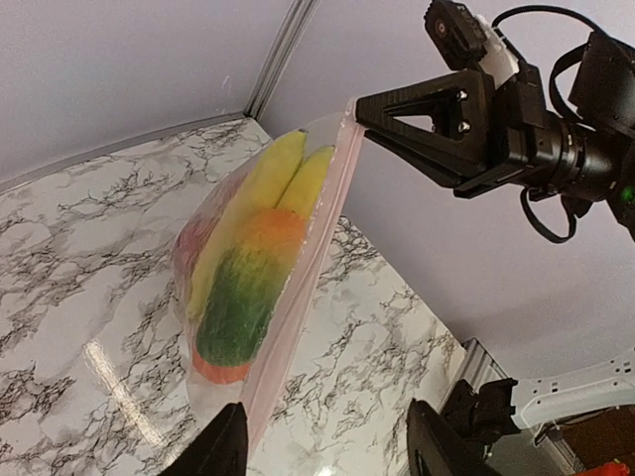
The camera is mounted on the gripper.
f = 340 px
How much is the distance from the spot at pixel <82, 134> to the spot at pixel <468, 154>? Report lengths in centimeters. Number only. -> 58.5
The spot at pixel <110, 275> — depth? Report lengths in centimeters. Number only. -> 39.1
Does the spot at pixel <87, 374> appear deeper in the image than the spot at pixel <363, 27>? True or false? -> False.
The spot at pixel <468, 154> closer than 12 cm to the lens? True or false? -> False.
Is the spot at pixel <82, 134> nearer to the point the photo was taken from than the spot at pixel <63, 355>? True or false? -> False.
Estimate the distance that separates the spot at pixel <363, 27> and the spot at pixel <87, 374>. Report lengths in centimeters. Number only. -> 69.2
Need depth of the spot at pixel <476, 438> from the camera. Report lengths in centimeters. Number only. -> 39.4
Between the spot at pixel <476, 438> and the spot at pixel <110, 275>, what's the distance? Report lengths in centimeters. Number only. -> 56.2
